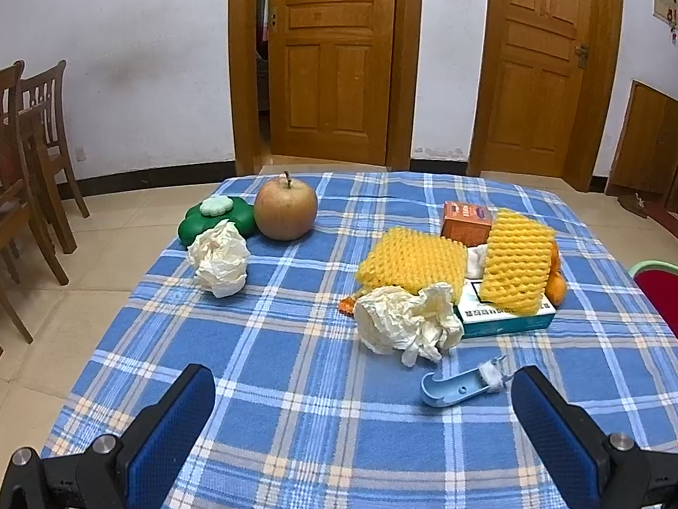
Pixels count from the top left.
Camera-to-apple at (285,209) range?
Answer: Estimated at 34 cm.
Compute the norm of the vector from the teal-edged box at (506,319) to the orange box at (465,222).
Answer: I'd say 12 cm.
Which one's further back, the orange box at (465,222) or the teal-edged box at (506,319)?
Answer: The orange box is farther.
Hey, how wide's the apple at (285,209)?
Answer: 7 cm wide.
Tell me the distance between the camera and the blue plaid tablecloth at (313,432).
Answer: Looks like 20 cm.
